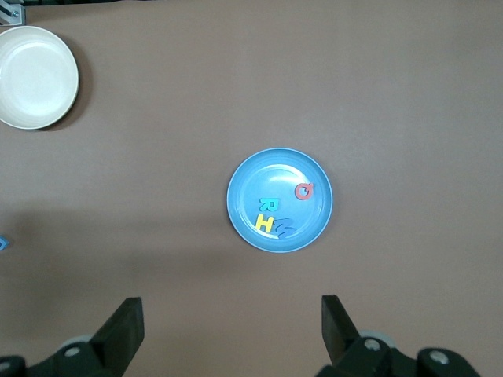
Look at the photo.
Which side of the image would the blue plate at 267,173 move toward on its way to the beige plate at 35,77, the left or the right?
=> left
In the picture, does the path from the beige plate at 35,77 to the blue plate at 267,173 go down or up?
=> down
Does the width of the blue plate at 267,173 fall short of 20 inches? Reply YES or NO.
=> YES
